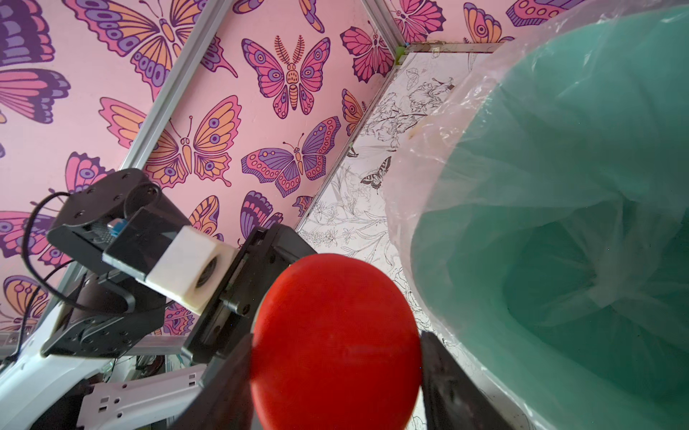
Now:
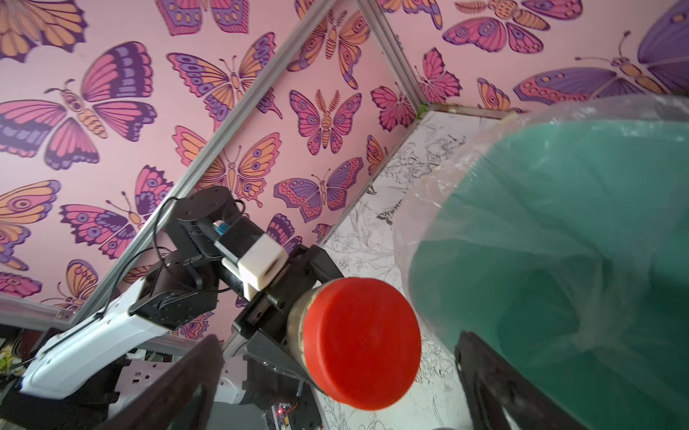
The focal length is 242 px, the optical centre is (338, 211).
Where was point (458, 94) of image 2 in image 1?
[440, 27]
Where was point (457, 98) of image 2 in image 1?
[439, 33]
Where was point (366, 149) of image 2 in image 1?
[342, 106]
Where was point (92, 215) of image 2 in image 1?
[16, 222]
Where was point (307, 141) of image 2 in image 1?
[272, 103]
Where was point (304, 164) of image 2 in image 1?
[272, 131]
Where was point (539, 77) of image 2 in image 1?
out of view
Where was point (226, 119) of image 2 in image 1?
[166, 83]
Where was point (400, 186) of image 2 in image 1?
[384, 144]
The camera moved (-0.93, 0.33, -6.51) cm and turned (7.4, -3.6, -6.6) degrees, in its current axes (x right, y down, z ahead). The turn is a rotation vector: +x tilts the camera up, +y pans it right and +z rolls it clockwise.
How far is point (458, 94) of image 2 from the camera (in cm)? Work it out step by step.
In image 1: (440, 27)
Lens distortion: small, but non-square pixels can throw off triangulation
Depth ≈ 66.1 cm
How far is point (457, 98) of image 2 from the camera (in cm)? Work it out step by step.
In image 1: (439, 33)
Lens distortion: small, but non-square pixels can throw off triangulation
Depth ≈ 67.4 cm
